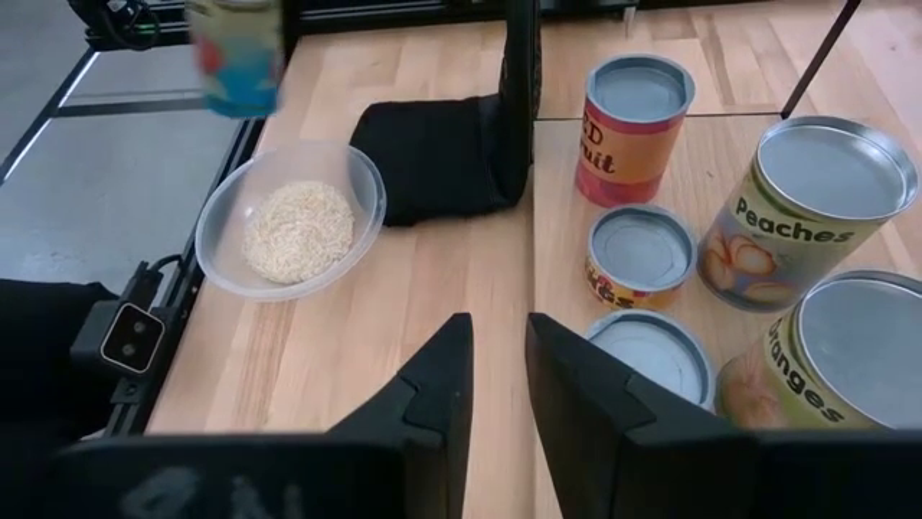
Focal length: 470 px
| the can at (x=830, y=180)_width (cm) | 6.6 |
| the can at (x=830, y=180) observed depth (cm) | 22.3 |
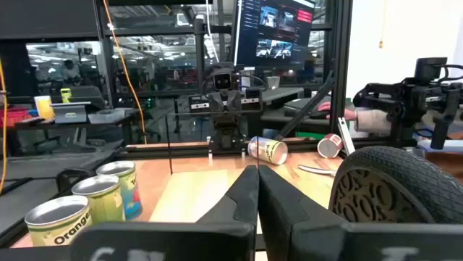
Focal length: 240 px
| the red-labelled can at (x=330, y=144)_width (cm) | 7.9 |
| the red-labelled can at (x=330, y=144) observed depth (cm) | 70.7 |
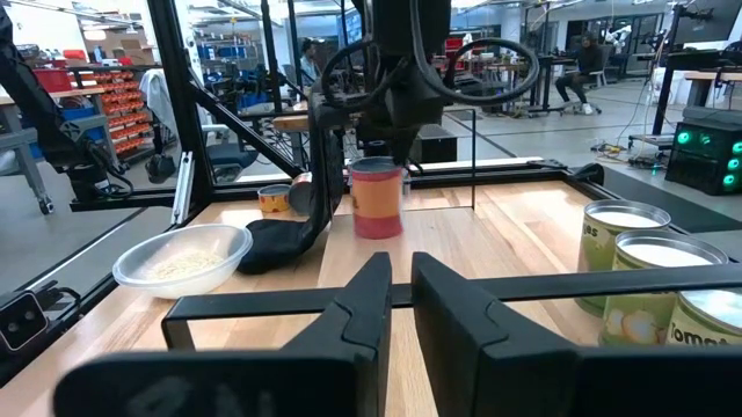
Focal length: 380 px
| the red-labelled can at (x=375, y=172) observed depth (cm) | 42.5 |
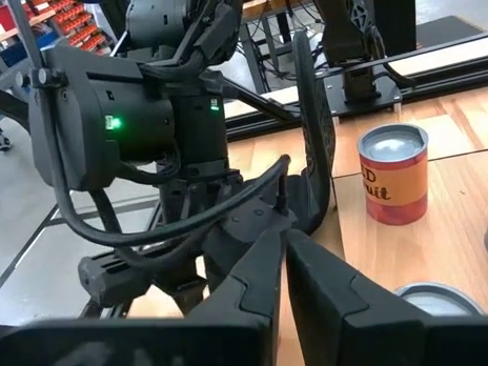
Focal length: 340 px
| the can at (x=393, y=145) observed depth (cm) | 32.9 |
